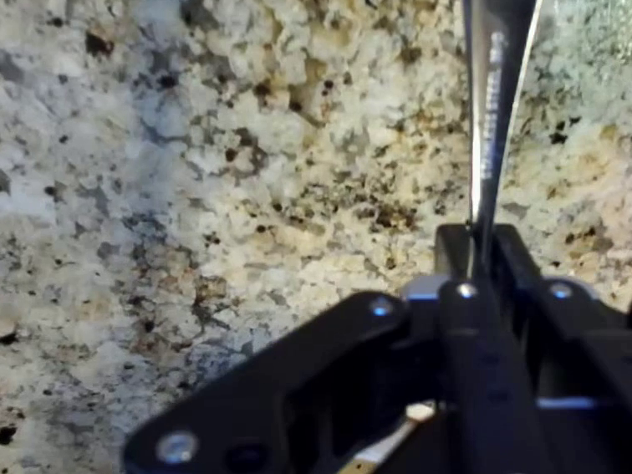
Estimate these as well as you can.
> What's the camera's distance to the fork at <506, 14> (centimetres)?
14.0 cm
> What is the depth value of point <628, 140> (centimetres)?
26.9 cm
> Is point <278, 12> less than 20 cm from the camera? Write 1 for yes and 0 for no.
0
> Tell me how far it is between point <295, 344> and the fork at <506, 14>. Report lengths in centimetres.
9.1 cm
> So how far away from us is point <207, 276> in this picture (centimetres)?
30.9 cm
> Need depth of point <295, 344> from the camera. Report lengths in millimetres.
110 mm
